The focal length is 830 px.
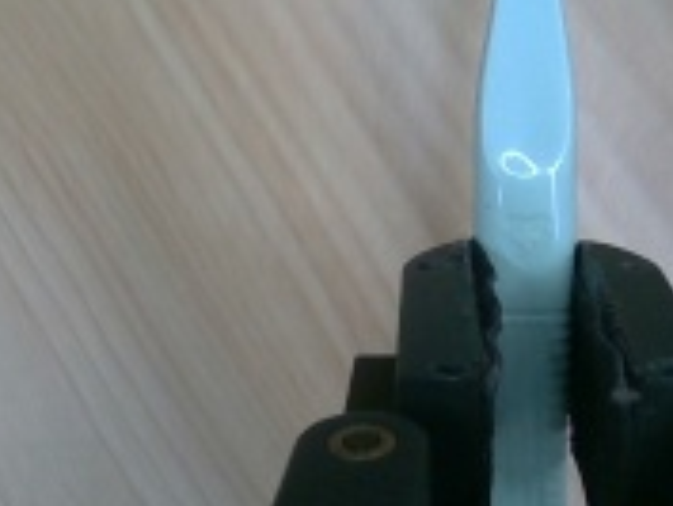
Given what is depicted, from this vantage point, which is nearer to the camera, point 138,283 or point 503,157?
point 503,157

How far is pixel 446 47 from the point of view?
142mm

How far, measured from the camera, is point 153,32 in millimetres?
148

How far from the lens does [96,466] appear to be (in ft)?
0.475

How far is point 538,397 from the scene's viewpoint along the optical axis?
0.095 m

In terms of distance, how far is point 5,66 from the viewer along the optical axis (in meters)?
0.150

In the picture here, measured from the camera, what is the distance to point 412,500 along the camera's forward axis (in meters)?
0.063

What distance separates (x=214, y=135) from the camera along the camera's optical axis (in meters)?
0.146

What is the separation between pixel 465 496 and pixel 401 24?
9.2cm

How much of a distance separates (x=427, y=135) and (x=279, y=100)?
0.026 meters

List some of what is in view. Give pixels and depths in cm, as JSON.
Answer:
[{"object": "light wooden table", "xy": [39, 100], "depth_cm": 14.9}]

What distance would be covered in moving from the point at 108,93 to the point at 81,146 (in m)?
0.010

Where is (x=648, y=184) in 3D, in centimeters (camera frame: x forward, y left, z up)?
(13.7, -5.4, 1.2)

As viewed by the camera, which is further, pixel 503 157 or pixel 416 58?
pixel 416 58

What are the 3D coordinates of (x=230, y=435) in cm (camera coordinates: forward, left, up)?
(14.3, 1.7, -3.1)

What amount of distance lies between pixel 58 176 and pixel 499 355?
0.088 metres

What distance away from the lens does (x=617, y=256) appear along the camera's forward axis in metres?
0.095

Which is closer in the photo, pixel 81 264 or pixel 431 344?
pixel 431 344
